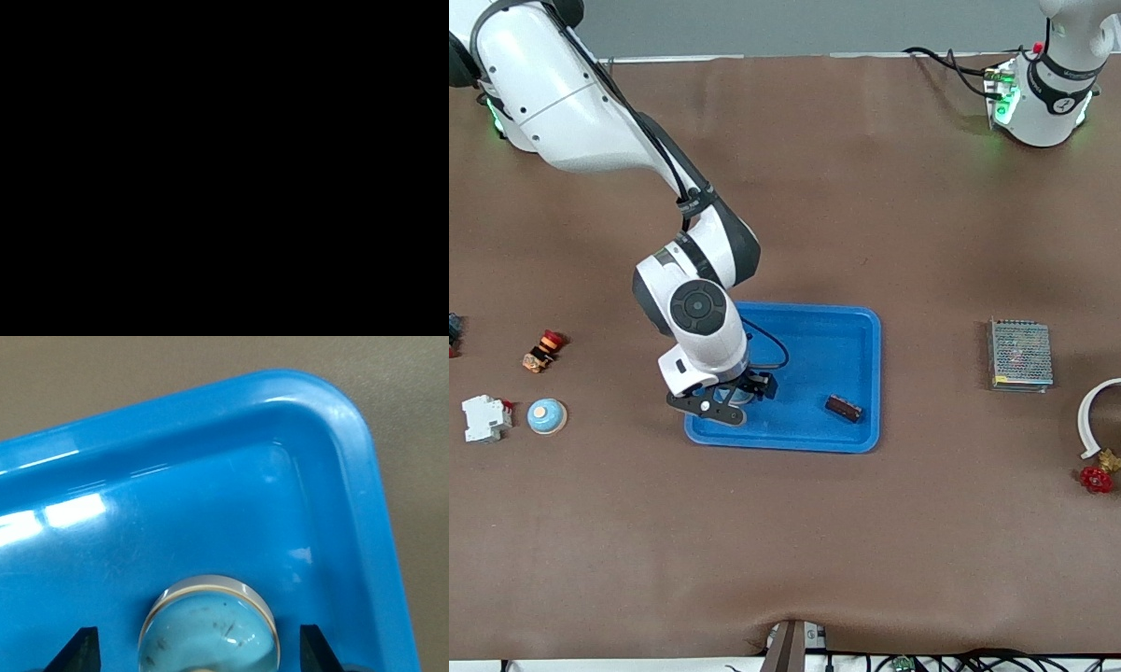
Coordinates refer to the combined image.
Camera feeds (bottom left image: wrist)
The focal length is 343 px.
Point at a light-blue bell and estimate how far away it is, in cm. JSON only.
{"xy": [208, 647], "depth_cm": 12.9}
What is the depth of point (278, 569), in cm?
16.1
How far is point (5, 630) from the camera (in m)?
0.17
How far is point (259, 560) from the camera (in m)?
0.16
